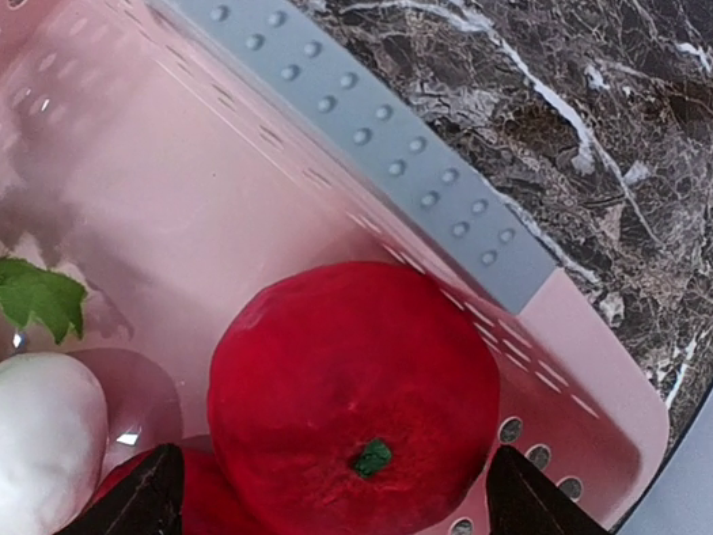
<question>The radish located at (8,466) never gets reached by a sideways scan starting at the image centre if the scan goes which way, right or left?</question>
<answer>right</answer>
<question>Which half of the frame is the worse place to drop a tool that must not touch the part of the basket located at (177,147), left or right?</question>
<answer>left</answer>
<question>Camera's view: is leftward or rightward the way to push the radish located at (8,466) so it ends up touching the red ball located at (355,386)?</question>
<answer>rightward</answer>
